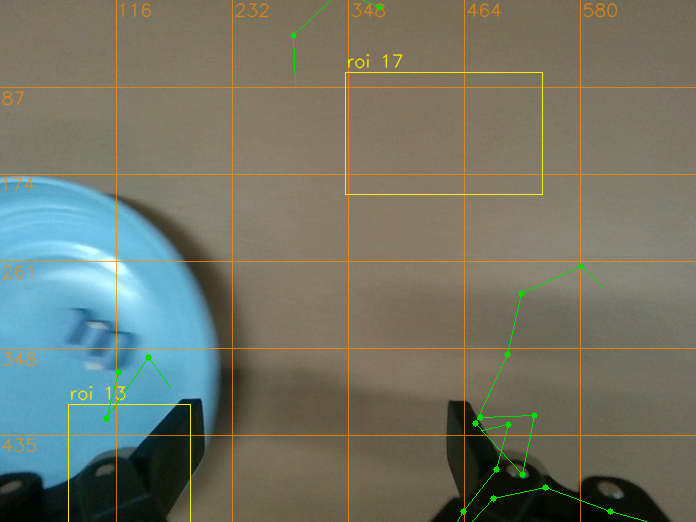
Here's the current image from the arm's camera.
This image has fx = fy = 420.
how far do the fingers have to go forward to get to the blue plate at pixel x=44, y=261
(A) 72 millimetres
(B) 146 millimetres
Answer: A
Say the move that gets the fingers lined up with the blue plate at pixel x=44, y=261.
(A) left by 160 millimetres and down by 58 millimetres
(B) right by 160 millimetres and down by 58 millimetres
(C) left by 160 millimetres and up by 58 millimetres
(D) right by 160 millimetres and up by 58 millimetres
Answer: C
